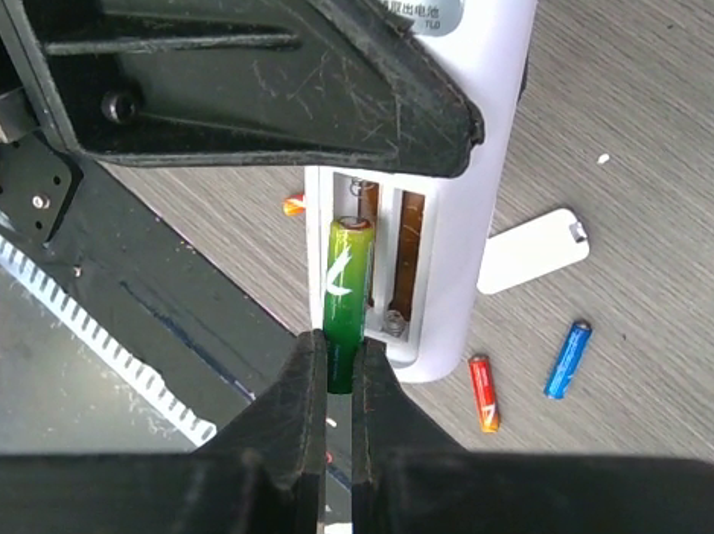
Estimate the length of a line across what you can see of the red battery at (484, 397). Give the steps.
Actual size ≈ 4.4 cm
Edges: (477, 356), (491, 432)
Apparent size = √((491 - 477)² + (432 - 356)²) = 77 px
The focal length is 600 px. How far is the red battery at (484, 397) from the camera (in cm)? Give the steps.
Depth = focal length · actual size / apparent size = 600 · 4.4 / 77 = 34.3 cm
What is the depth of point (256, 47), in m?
0.106
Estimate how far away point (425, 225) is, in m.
0.128
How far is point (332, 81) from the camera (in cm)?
10.4
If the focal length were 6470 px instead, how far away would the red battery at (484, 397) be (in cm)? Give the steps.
Depth = focal length · actual size / apparent size = 6470 · 4.4 / 77 = 369.7 cm
